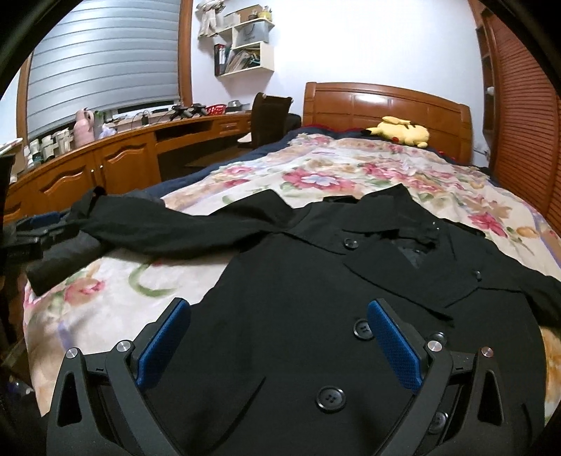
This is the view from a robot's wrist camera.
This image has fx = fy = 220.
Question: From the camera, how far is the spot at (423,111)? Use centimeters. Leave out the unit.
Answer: 116.9

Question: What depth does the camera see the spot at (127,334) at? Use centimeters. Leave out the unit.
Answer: 17.8

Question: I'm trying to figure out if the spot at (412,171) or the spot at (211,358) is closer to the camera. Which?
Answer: spot at (211,358)

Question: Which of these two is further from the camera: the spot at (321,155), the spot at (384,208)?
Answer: spot at (321,155)

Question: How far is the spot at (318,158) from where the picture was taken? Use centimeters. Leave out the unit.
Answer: 87.5

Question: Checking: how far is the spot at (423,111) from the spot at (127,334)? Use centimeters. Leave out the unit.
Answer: 193.8

